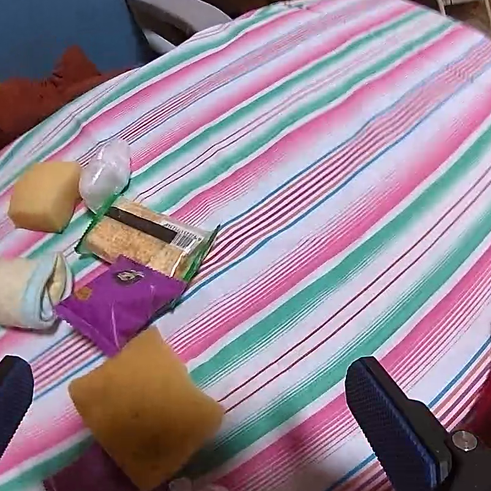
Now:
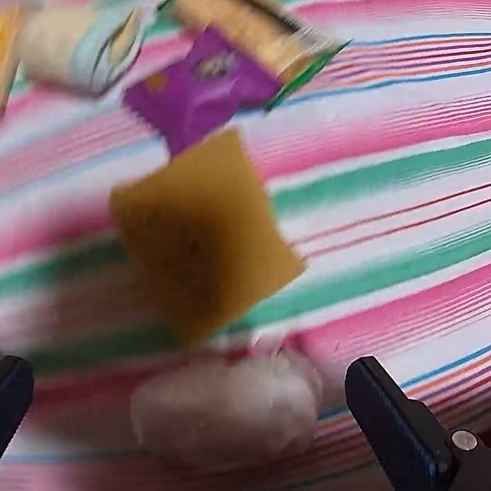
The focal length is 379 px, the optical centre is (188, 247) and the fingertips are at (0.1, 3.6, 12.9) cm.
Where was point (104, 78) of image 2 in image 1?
[51, 315]
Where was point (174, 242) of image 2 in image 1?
[121, 414]
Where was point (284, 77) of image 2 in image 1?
[176, 276]
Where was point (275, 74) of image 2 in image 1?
[169, 276]
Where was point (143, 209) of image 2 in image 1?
[94, 391]
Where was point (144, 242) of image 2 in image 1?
[99, 418]
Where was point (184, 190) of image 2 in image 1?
[122, 374]
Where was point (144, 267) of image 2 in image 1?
[103, 440]
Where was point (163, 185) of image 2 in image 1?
[106, 371]
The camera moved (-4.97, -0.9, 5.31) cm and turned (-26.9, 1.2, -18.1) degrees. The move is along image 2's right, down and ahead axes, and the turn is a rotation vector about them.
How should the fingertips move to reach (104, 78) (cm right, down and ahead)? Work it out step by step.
In image 1: (51, 315)
Lens distortion: too large to triangulate
Depth ≈ 18.9 cm
Right of the camera ≈ -4.6 cm
Down from the camera ≈ -9.3 cm
Offset = (right, down, depth) - fingertips = (-4.6, -9.3, 18.9) - (0.1, 3.6, 12.9) = (-4.7, -12.9, 6.0) cm
Would closing now pinch that exact spot? no
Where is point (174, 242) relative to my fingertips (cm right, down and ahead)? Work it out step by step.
In image 1: (121, 414)
Lens distortion: too large to triangulate
Depth ≈ 14.5 cm
Right of the camera = (x - centre x) × depth / focal length = (174 - 188) × 14.5 / 379 = -0.5 cm
Down from the camera = (y - centre y) × depth / focal length = (242 - 247) × 14.5 / 379 = -0.2 cm
Offset = (right, down, depth) - fingertips = (-0.5, -0.2, 14.5) - (0.1, 3.6, 12.9) = (-0.6, -3.8, 1.6) cm
Would closing now pinch that exact spot? no
